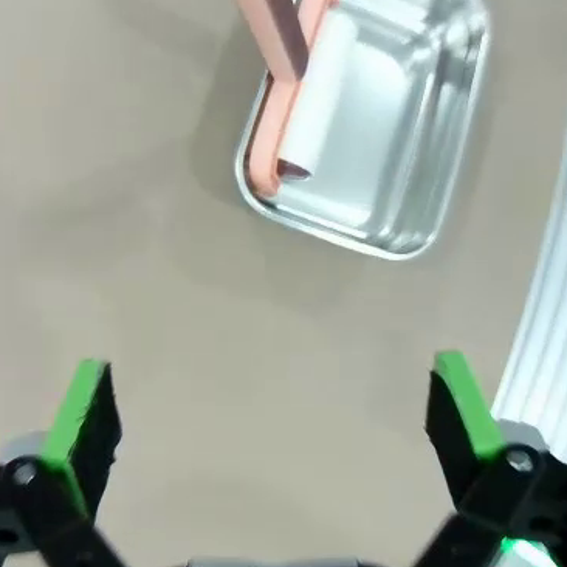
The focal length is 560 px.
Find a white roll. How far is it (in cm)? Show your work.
Location: (315, 109)
Edges: (292, 177), (343, 15)
Apparent size = √((343 − 292)² + (177 − 15)²) = 170 px
Real size ≈ 10.5 cm
Distance = focal length × real size ÷ apparent size = 560 × 10.5 ÷ 170 = 34.6 cm
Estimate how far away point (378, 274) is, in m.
0.375
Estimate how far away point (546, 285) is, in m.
0.556
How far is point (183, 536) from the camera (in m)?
0.346
